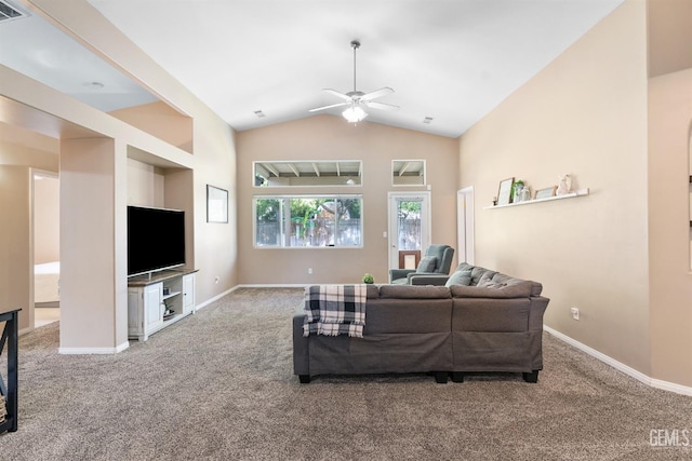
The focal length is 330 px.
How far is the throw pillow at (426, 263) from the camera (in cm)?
488.7
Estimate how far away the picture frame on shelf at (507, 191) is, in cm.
477.5
